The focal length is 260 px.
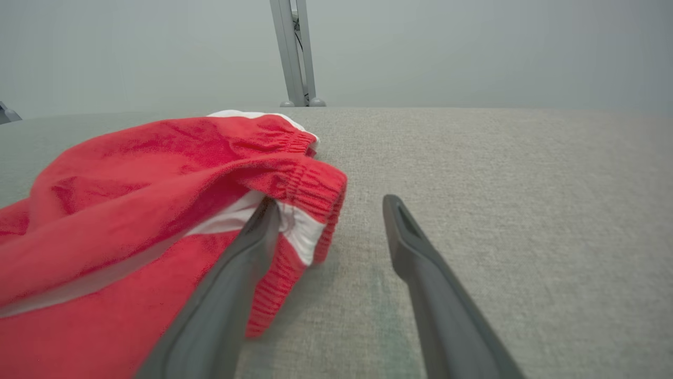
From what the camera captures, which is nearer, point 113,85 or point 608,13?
point 608,13

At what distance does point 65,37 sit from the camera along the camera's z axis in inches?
22.69

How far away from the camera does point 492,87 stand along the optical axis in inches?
20.64

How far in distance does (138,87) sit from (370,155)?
71.4cm

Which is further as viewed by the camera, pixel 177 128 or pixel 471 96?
pixel 471 96

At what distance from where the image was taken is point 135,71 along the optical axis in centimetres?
61.1

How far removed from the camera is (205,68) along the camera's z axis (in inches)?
22.86

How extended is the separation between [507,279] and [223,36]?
0.63 meters

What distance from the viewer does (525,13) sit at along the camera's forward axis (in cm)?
43.3

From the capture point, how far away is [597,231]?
0.14 meters

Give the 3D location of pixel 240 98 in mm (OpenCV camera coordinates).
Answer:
(-229, -213, 619)

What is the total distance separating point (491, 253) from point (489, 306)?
31mm

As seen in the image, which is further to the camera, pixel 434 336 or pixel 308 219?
pixel 308 219

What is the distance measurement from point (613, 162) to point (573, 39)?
1.343 feet

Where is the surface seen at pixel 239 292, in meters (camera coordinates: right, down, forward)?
(-0.025, 0.028, 0.068)

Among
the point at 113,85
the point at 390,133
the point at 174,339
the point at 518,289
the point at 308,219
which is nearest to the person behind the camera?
the point at 174,339

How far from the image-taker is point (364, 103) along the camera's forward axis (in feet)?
1.96

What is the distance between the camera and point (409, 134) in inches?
9.41

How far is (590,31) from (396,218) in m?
0.62

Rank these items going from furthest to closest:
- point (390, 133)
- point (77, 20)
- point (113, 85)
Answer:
point (113, 85) → point (77, 20) → point (390, 133)

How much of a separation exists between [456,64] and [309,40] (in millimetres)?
302

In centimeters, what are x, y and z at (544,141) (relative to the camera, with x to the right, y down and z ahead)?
(18.3, -3.9, 21.8)

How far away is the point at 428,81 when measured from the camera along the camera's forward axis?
0.54 meters
